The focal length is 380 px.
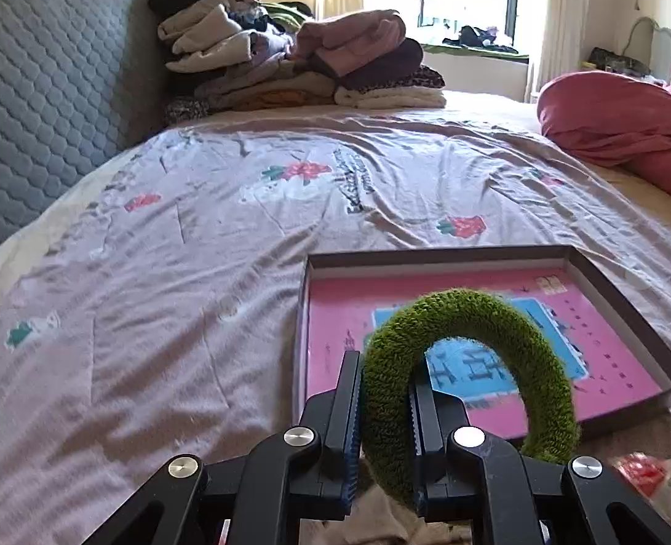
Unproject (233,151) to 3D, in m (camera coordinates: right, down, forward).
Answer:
(-0.213, -0.243, 0.728)

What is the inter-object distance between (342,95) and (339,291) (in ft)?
3.295

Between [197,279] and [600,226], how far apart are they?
21.86 inches

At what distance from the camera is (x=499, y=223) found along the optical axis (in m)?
0.487

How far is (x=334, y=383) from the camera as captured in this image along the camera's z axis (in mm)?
278

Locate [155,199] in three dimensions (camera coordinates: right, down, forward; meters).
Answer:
(-0.293, -0.114, 0.558)

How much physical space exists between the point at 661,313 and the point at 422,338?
0.382 m

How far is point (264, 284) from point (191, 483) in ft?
1.049

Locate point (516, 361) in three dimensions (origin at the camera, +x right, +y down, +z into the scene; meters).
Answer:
(0.058, 0.030, 0.112)

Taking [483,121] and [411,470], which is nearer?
[411,470]

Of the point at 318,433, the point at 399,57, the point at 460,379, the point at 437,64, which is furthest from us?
the point at 437,64

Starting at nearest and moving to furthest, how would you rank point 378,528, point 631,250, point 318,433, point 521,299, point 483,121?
point 318,433 → point 378,528 → point 521,299 → point 631,250 → point 483,121

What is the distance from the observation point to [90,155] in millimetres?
776

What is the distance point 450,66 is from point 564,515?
3059mm

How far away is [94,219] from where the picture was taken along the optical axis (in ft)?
1.680

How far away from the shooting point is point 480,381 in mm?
267

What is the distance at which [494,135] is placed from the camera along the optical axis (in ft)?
2.656

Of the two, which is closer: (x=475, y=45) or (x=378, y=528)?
(x=378, y=528)

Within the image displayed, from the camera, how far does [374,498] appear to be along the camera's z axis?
149mm

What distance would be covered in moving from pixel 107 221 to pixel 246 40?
0.875 metres

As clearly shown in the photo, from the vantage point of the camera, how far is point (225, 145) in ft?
2.492

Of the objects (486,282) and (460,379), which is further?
(486,282)

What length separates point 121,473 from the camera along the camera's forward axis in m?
0.209
